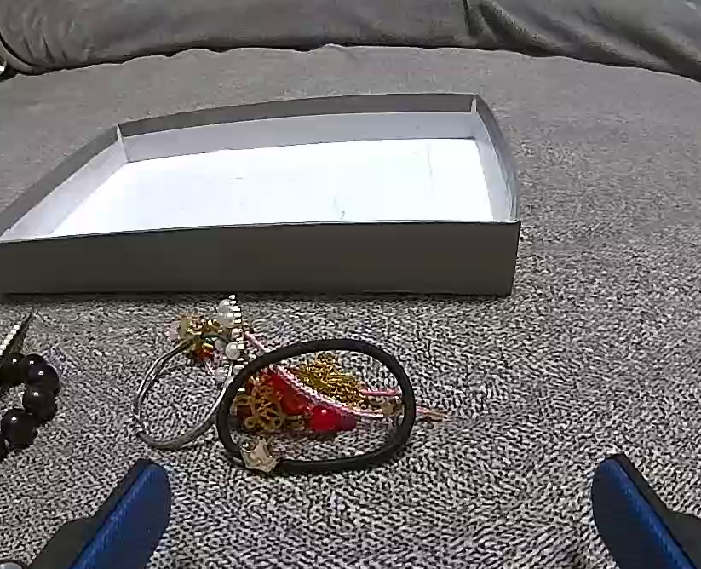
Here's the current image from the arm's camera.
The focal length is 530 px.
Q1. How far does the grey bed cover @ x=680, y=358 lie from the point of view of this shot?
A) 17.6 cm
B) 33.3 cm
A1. A

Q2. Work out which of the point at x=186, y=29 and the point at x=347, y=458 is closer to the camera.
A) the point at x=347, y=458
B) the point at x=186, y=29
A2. A

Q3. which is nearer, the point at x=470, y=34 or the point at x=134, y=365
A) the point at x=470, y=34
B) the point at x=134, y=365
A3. B

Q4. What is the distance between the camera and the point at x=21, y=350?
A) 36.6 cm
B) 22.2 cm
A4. B

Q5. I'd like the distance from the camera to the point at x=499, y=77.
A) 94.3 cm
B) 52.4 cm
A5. B

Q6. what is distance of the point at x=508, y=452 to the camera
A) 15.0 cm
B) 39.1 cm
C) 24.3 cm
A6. A

